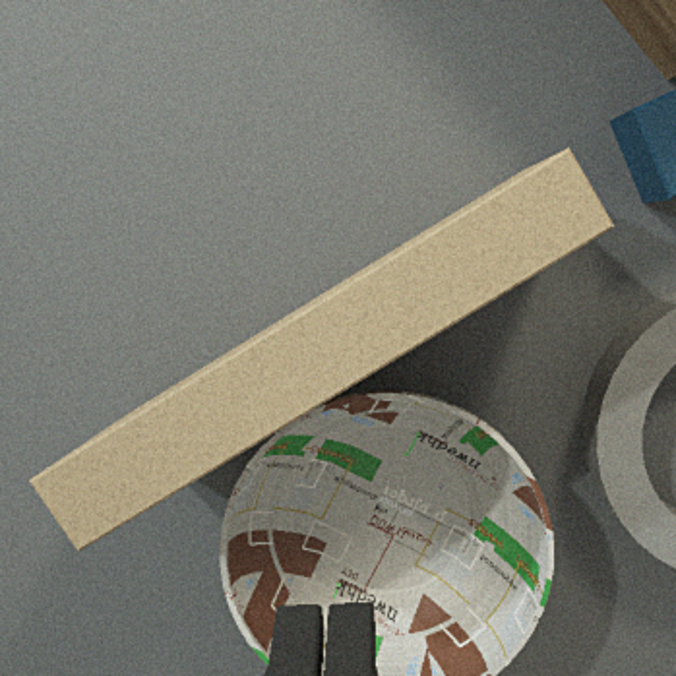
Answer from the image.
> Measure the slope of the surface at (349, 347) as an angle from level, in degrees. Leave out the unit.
0
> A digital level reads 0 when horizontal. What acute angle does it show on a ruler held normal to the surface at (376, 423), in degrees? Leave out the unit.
47
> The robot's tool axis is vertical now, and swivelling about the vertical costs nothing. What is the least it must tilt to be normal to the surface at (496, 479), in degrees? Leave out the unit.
51
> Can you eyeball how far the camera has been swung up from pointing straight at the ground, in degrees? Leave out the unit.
9
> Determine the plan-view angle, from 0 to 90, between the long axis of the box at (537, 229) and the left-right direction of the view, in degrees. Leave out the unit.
32
